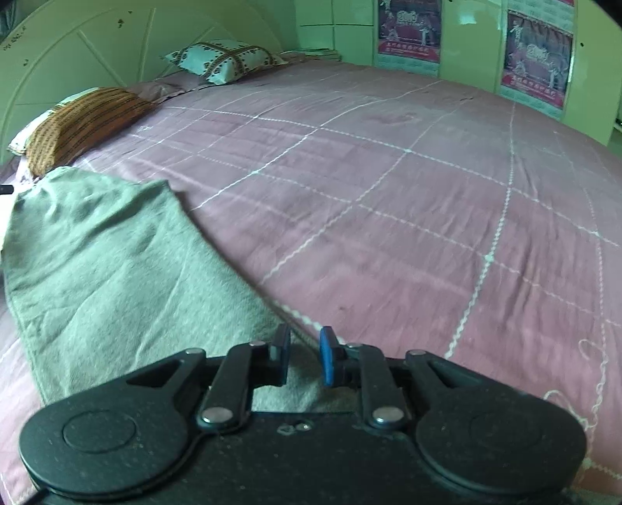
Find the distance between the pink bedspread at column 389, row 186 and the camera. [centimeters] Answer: 34.7 centimeters
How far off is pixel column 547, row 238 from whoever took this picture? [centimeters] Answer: 27.2 centimeters
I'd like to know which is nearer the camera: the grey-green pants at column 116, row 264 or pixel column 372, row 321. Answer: pixel column 372, row 321
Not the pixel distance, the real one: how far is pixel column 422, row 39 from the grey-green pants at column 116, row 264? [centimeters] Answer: 178.2 centimeters
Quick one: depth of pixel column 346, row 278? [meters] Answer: 0.247 meters
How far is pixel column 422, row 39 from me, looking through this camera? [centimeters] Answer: 123.5 centimeters
